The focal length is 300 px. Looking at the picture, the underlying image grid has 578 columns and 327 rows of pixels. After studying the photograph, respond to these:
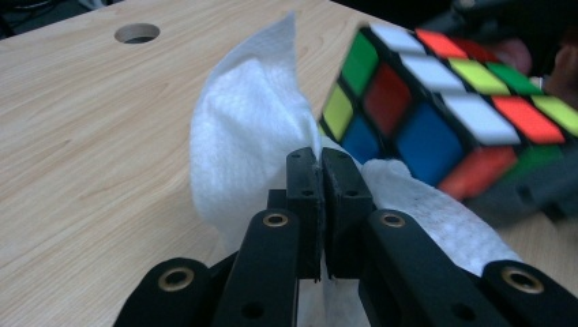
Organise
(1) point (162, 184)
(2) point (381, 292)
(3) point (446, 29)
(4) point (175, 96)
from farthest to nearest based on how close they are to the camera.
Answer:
1. (4) point (175, 96)
2. (1) point (162, 184)
3. (3) point (446, 29)
4. (2) point (381, 292)

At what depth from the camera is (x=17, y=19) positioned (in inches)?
37.49

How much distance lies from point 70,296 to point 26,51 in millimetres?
280

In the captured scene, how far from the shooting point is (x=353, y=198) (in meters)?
0.07

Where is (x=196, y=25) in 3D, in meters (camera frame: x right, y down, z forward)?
(-0.112, -0.170, 0.363)

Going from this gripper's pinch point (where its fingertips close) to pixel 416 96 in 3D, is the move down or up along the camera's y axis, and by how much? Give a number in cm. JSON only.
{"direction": "up", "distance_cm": 2.4}

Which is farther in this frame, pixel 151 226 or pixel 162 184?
pixel 162 184

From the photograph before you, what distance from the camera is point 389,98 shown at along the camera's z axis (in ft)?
0.28

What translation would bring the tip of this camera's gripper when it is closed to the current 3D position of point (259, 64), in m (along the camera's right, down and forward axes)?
(-0.023, -0.049, 0.014)

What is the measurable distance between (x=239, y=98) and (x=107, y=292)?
0.14m

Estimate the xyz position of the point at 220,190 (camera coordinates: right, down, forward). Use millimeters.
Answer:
(-27, 11, 118)

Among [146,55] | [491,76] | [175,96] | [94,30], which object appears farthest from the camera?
[94,30]

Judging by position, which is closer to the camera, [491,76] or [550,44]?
[491,76]

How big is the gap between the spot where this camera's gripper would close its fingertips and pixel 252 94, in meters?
0.04

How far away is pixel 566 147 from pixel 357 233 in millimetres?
55

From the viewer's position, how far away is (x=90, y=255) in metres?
0.18

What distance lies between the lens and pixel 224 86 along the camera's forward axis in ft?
0.39

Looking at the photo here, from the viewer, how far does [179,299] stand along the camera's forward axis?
5.3 cm

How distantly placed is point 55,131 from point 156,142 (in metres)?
0.08

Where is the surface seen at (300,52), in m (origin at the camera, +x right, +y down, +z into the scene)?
(0.015, -0.127, 0.338)

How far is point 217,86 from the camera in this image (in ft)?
0.39

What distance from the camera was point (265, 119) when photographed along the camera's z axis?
0.11m

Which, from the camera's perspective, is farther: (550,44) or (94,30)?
(94,30)

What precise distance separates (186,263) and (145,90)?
0.851ft

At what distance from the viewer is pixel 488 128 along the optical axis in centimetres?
6.7

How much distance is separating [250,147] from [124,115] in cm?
19.8

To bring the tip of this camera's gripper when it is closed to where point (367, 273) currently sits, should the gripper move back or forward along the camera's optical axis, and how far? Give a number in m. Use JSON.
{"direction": "back", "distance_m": 0.041}
